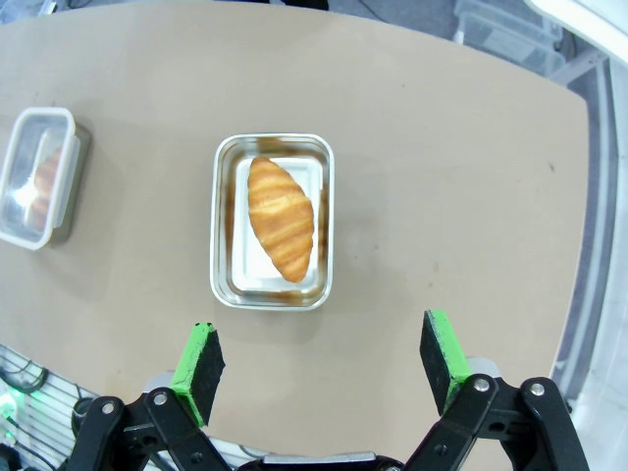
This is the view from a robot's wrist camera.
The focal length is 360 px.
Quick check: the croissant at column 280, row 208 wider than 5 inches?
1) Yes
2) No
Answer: 2
